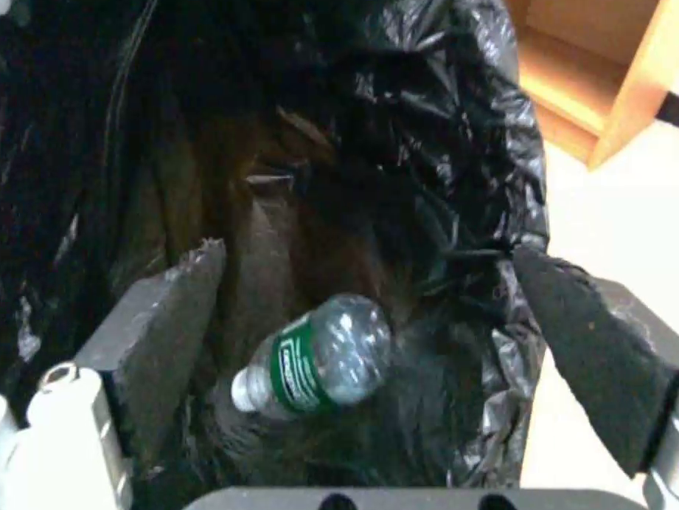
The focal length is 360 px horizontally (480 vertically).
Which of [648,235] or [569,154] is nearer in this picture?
[648,235]

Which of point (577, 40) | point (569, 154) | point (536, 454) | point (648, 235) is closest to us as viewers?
point (536, 454)

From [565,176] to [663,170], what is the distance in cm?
22.1

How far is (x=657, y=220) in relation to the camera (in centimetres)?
65.6

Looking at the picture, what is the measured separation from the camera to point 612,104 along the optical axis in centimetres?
76.1

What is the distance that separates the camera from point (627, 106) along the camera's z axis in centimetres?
69.1

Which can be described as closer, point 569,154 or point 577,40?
point 569,154

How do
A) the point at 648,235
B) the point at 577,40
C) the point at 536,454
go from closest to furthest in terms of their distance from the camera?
1. the point at 536,454
2. the point at 648,235
3. the point at 577,40

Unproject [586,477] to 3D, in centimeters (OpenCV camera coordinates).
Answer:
(27.8, 18.8, 39.9)

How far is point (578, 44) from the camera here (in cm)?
94.1

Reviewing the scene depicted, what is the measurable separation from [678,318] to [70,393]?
72.2 cm

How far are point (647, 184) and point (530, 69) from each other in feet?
1.050

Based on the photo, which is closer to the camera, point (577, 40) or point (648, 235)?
point (648, 235)

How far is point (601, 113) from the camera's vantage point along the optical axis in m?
0.743

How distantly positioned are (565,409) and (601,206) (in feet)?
1.249

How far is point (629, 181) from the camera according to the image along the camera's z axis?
0.724m

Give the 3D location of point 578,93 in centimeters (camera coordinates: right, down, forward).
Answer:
(53.2, -27.0, 79.1)

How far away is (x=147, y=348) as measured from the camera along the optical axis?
75 mm

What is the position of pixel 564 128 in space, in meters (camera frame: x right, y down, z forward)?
(0.480, -0.202, 0.759)

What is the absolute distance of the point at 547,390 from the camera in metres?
0.461

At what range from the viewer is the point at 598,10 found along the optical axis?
2.908 feet

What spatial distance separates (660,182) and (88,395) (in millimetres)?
969
